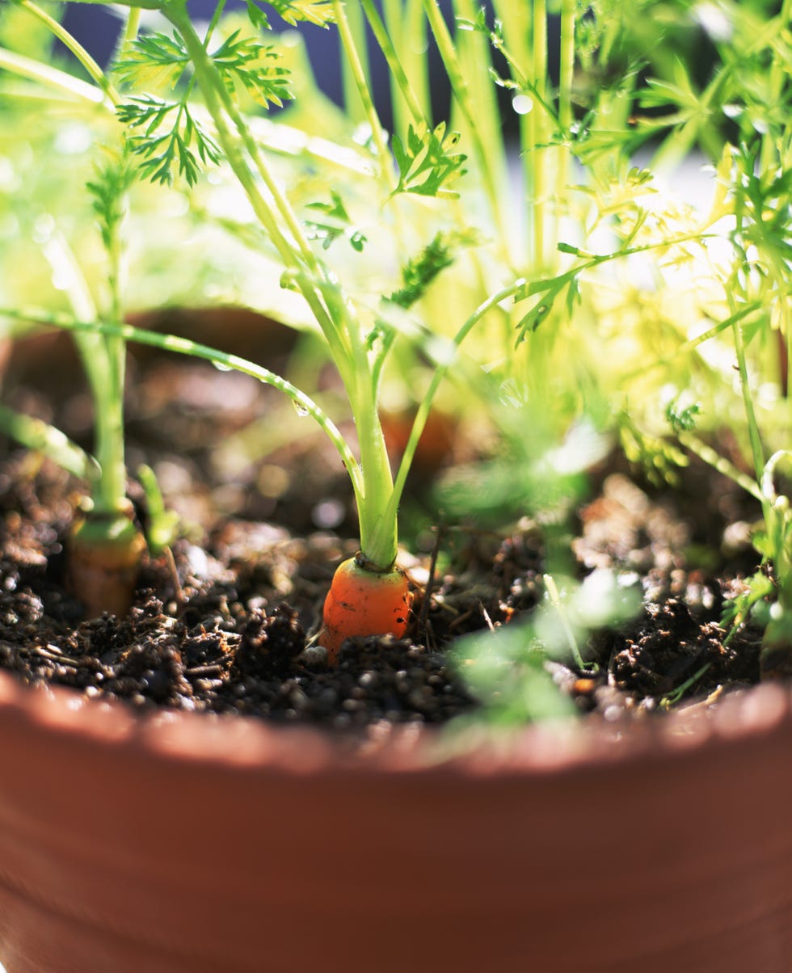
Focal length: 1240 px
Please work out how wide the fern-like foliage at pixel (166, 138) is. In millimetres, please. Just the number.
24
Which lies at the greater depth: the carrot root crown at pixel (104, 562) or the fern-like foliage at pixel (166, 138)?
carrot root crown
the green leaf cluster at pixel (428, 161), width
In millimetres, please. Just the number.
18
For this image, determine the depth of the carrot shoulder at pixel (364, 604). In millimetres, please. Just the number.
327
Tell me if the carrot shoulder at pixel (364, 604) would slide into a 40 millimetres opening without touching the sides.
yes
